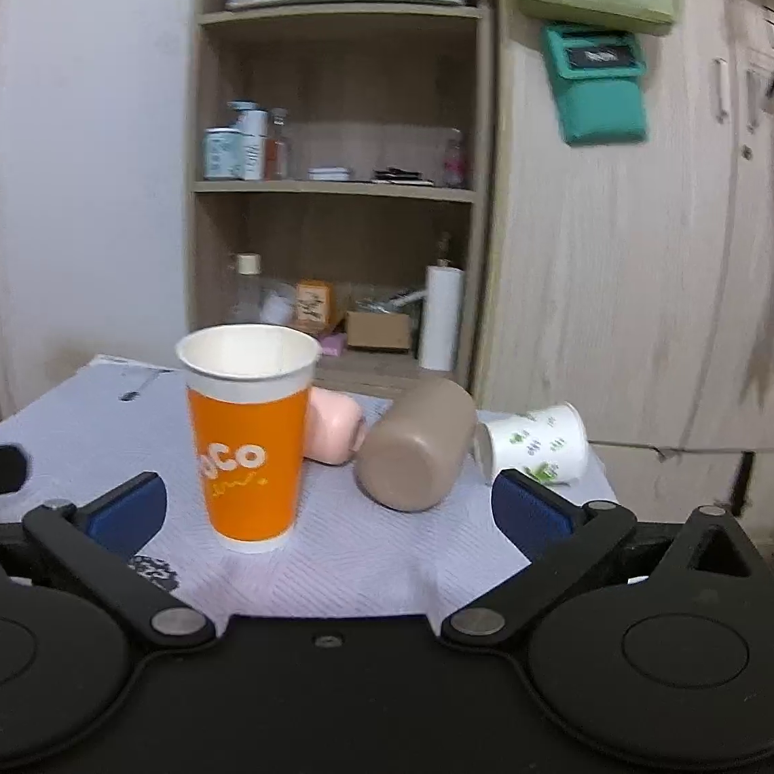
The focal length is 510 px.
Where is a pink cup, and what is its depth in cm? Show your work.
Pixel: (335, 417)
Endpoints: (331, 464), (340, 393)
Apparent size = sqrt((340 - 331)^2 + (464 - 393)^2) = 72 px
True size: about 6.0 cm
Depth = focal length * true size / apparent size = 510 * 6.0 / 72 = 42.5 cm
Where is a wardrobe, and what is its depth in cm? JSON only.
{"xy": [637, 263], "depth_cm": 63.8}
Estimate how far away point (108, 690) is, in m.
0.042
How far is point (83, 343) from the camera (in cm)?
137.3
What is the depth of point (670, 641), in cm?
4.4
